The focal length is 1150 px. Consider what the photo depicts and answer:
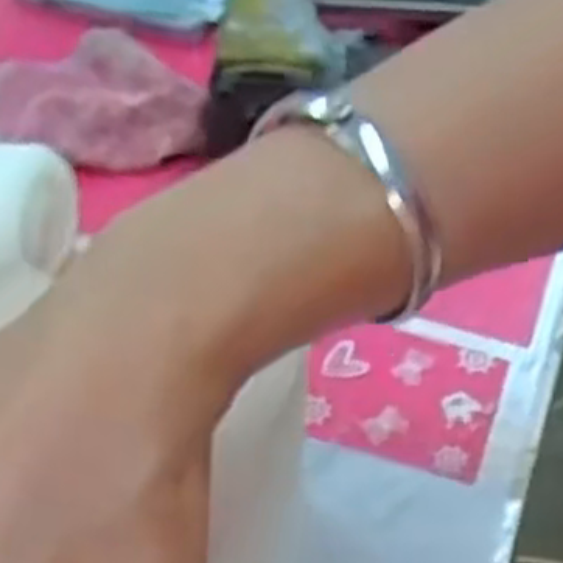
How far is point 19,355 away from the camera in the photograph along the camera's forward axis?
25.3 centimetres

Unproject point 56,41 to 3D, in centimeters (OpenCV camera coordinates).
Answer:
(-13.3, -14.2, 68.4)

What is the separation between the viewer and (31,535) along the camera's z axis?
0.243m

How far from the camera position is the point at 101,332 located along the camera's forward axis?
0.246 m

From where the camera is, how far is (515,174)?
0.940ft

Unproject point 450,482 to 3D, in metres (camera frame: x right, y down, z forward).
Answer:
(0.066, 0.079, 0.449)

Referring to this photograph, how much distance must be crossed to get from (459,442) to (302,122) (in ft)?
0.764

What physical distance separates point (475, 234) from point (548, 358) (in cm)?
23.0

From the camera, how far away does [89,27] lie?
68.8cm

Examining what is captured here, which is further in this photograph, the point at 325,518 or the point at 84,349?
the point at 325,518

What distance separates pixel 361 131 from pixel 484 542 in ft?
0.712

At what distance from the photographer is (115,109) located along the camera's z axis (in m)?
0.603

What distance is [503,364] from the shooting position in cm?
50.6

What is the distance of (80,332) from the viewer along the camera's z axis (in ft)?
0.812

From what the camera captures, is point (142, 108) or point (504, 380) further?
point (142, 108)

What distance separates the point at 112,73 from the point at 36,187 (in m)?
0.136

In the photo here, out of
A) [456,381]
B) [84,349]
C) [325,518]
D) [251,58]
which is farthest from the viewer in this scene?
[251,58]

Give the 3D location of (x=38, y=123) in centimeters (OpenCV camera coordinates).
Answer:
(-12.1, -7.9, 57.7)

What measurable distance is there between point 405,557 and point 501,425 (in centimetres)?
7.4

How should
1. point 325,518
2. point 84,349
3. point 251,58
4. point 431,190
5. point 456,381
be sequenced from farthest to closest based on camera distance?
point 251,58 → point 456,381 → point 325,518 → point 431,190 → point 84,349

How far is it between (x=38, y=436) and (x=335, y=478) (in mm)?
227

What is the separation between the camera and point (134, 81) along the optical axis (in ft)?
2.009

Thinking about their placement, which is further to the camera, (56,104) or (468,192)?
(56,104)
